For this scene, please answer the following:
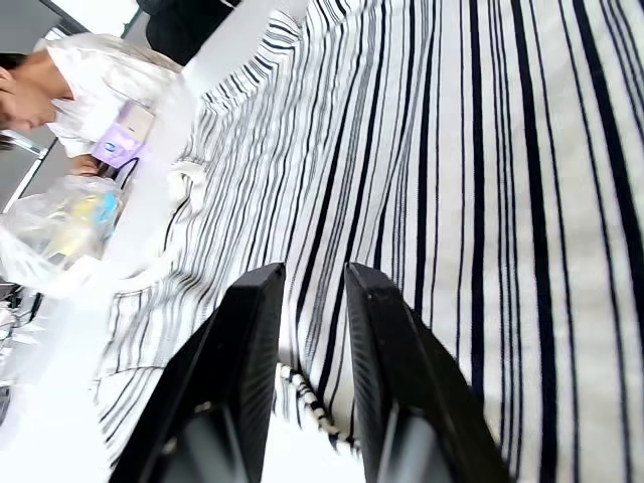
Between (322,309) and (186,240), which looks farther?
(186,240)

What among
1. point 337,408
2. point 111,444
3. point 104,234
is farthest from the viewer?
point 104,234

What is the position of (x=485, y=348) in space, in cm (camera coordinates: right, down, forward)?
(5.5, 3.1, 10.5)

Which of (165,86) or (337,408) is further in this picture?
(165,86)

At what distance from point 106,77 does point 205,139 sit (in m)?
0.732

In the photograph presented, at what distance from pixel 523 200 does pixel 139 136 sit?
0.771 m

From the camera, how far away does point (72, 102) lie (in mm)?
892

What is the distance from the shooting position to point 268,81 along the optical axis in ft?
1.111

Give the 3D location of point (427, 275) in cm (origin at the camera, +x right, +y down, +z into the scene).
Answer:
(4.4, 0.7, 12.8)

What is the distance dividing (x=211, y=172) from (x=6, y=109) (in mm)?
824

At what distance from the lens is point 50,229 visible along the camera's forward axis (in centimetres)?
48.1

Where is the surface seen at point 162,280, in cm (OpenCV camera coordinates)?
(-15.9, 2.1, 30.1)

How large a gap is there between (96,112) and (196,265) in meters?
0.658

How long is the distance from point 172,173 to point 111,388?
10.04 inches

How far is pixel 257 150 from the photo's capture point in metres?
0.290

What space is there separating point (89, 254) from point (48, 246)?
0.056 m

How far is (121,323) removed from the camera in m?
0.318

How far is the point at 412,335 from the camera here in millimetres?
62

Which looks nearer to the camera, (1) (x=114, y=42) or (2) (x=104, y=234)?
(2) (x=104, y=234)

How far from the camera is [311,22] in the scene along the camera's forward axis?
0.292m

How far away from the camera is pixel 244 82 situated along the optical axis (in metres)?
0.377

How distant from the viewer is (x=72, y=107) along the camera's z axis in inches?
35.28

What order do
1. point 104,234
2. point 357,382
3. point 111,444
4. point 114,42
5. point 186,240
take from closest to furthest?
point 357,382 < point 111,444 < point 186,240 < point 104,234 < point 114,42
